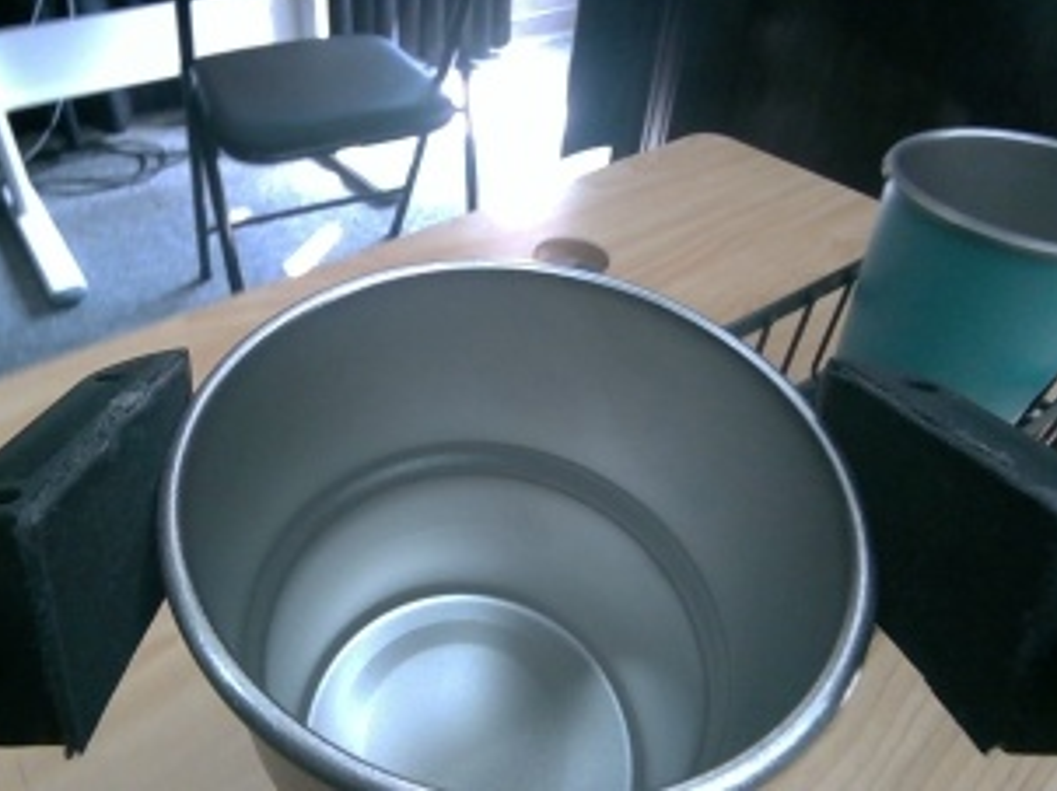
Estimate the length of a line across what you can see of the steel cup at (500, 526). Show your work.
Actual size ≈ 6.7 cm
Opposite edges: (162, 526), (862, 526)
Size in the image = 862 − 162 = 700 px
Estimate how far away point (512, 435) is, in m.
0.118
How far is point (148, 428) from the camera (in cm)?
8.3
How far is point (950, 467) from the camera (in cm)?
7.4
